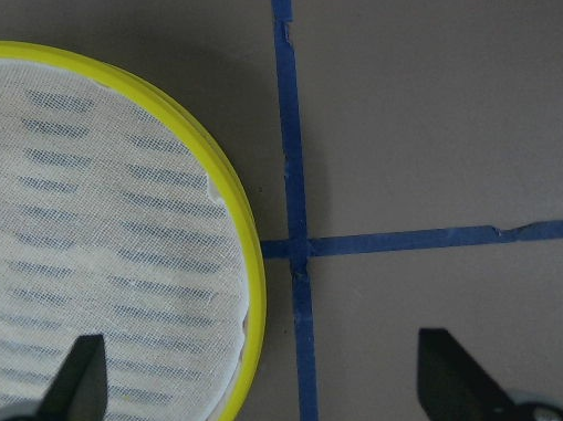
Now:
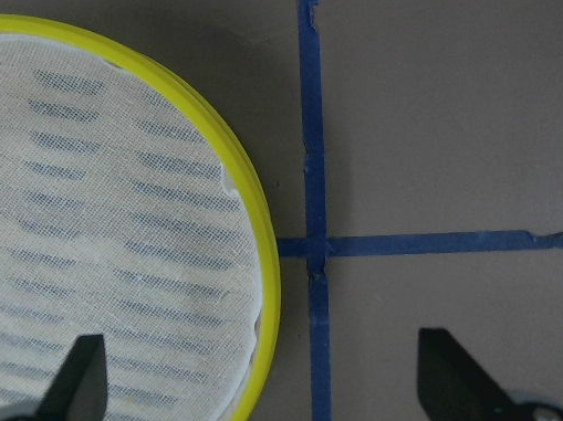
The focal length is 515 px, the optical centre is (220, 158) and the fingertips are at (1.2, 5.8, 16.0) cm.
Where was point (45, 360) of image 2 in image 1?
[45, 365]
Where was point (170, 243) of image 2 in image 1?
[161, 250]
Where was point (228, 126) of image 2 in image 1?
[212, 138]
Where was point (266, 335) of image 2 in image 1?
[253, 332]
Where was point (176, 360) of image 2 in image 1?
[170, 360]
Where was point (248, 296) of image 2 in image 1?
[235, 297]
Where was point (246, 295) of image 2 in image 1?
[234, 296]
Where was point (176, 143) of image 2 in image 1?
[163, 155]
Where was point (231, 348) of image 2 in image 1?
[221, 346]
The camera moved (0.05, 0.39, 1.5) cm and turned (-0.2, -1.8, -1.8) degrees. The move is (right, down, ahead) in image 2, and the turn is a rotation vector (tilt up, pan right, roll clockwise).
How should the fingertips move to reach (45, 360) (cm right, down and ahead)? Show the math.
In image 1: (45, 365)
Lens distortion: small, but the parallax is too slight for a reliable depth
Depth by eye ~ 24.5 cm
Right of the camera = (x - centre x) * depth / focal length = (45 - 220) * 24.5 / 515 = -8.3 cm
Down from the camera = (y - centre y) * depth / focal length = (360 - 158) * 24.5 / 515 = 9.6 cm
From the fingertips = (right, down, depth) - fingertips = (-8.3, 9.6, 24.5) - (1.2, 5.8, 16.0) = (-9.5, 3.8, 8.5) cm
Would the fingertips close on that exact spot? no
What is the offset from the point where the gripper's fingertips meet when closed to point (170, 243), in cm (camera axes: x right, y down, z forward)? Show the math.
In image 1: (161, 250)
Lens distortion: small
With the camera's turn undone = (161, 250) rotated by (0.2, 1.8, 1.8) degrees = (175, 246)
Shift in x = 175 - 170 = 5 px, too small to triangulate
Depth by eye ~ 23.4 cm
Right of the camera = (x - centre x) * depth / focal length = (170 - 220) * 23.4 / 515 = -2.3 cm
Down from the camera = (y - centre y) * depth / focal length = (243 - 158) * 23.4 / 515 = 3.9 cm
From the fingertips = (right, down, depth) - fingertips = (-2.3, 3.9, 23.4) - (1.2, 5.8, 16.0) = (-3.5, -1.9, 7.4) cm
Would the fingertips close on that exact spot? no
